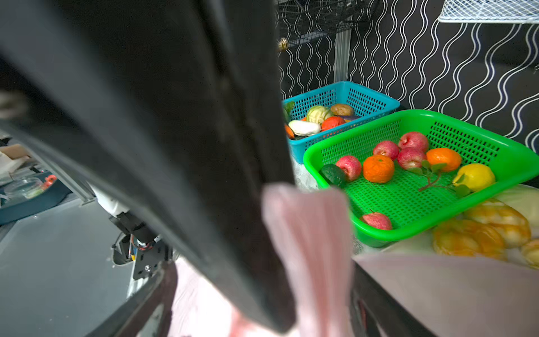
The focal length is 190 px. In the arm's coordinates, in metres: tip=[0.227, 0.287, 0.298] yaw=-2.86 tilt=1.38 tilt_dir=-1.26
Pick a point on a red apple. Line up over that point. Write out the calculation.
Red apple: at (349, 163)
Spot straight below the gripper: below the image
Error right in the image ~ 0.194 m
Error up in the image ~ 0.322 m
Image right, in the arm's axes = (cos(yaw), sin(yaw)) = (cos(-2.86), sin(-2.86)) = (-0.961, -0.278)
Image up, in the arm's axes = (-sin(yaw), cos(yaw)) = (0.278, -0.961)
Move = error right * image right + error up * image up = 0.194 * (-0.961, -0.278) + 0.322 * (0.278, -0.961) = (-0.097, -0.363) m
Goal = tip + move = (0.227, 0.287) + (-0.097, -0.363) = (0.130, -0.076) m
Distance to move = sqrt((-0.097)**2 + (-0.363)**2) = 0.376 m
Lined up before moving (within 0.02 m)? 0.376 >= 0.02, so no
